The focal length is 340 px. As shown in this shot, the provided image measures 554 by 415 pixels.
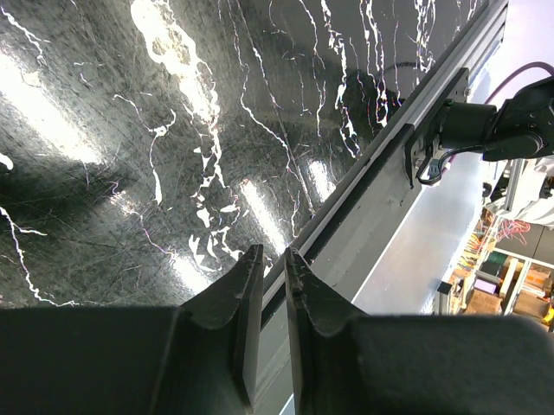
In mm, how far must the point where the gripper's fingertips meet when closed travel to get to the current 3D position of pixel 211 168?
83

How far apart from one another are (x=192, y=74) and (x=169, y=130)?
1.28 inches

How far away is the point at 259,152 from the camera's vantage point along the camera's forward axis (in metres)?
0.234

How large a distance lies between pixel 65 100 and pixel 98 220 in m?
0.057

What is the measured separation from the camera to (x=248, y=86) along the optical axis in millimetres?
210

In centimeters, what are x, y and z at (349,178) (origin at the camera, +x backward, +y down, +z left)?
(-34.0, -3.2, -7.1)

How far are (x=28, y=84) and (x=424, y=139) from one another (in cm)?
42.4

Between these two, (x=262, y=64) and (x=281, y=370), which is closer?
(x=262, y=64)

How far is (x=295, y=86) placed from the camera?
24.2cm

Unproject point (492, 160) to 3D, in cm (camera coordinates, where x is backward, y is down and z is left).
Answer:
(-43.3, -6.5, -27.8)

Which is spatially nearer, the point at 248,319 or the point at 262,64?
the point at 248,319

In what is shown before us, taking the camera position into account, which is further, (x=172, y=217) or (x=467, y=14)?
(x=467, y=14)

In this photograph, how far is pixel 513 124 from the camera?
0.399m

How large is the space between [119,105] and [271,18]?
11.2 cm

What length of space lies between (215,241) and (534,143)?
38.2 centimetres

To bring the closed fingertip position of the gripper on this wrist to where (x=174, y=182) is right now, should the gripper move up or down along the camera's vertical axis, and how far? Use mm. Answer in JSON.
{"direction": "up", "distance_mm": 35}

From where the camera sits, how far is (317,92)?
0.262 m

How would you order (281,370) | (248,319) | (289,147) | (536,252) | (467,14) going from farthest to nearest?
(536,252) → (467,14) → (281,370) → (289,147) → (248,319)

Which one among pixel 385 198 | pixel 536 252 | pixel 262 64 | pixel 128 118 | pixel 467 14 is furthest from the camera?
pixel 536 252

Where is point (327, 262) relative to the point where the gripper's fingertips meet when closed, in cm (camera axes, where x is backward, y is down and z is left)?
(-19.8, 3.4, -5.3)

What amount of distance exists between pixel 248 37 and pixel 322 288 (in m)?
0.166

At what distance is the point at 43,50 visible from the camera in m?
0.130

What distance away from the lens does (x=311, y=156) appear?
0.915 ft

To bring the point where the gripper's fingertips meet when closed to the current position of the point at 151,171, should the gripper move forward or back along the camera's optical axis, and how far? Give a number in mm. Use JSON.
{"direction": "forward", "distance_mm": 28}

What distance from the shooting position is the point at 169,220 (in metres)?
0.194

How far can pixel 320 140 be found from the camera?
0.284 meters

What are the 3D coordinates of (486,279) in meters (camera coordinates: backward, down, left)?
(-3.748, 0.775, -2.339)
